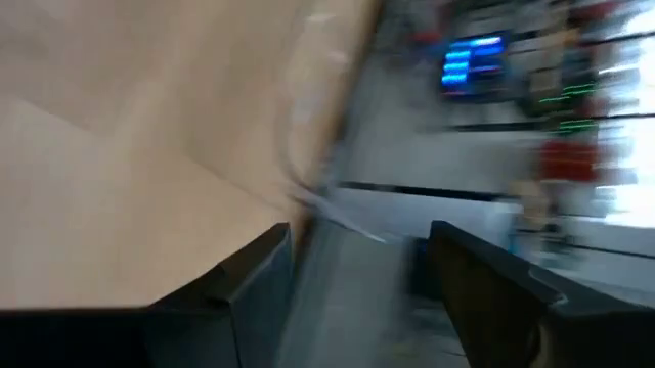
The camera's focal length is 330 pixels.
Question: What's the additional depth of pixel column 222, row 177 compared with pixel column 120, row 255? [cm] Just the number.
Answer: 5.6

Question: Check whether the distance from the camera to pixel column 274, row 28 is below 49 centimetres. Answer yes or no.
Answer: Yes.

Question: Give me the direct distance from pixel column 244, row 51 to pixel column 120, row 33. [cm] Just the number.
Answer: 9.6

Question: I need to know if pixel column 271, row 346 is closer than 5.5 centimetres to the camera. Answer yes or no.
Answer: No.

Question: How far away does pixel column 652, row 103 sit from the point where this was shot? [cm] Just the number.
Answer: 195.4

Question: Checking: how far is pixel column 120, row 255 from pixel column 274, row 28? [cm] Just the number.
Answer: 22.6

